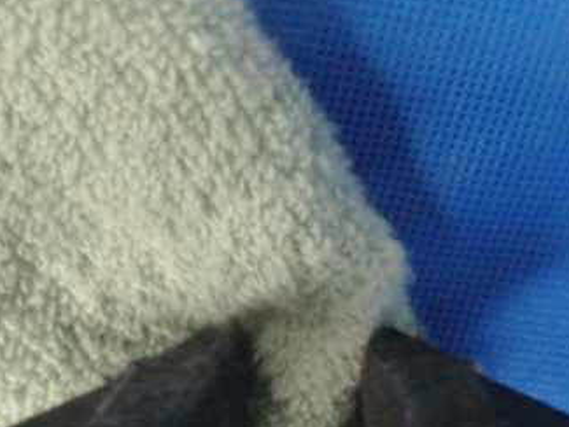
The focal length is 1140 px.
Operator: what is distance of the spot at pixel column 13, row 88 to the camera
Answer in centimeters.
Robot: 13.8 cm
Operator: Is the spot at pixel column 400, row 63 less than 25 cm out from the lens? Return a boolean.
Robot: true
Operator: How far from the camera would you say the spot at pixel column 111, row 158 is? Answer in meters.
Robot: 0.138 m
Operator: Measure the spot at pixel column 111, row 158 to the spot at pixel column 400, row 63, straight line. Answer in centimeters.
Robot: 4.1 cm
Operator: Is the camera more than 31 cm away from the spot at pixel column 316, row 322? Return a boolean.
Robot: false
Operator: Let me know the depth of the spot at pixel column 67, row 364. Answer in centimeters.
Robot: 14.4 cm
